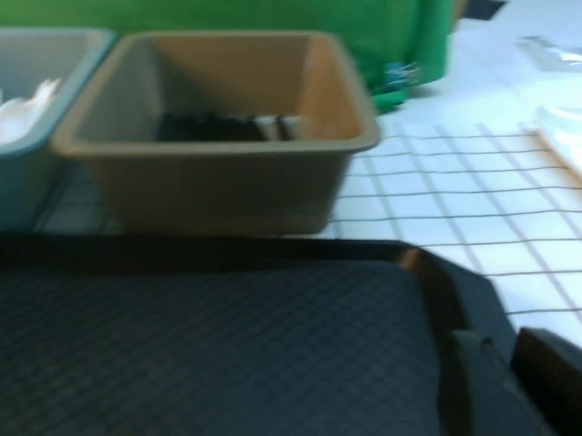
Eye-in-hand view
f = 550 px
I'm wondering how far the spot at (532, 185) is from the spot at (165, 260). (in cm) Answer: 34.3 cm
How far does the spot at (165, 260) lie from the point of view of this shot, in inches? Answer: 16.4 in
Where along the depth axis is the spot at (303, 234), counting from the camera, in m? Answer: 0.454 m
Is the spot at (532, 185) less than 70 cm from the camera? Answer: yes
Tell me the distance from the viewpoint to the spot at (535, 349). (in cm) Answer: 9.7 cm
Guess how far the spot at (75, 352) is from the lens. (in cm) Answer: 33.6 cm
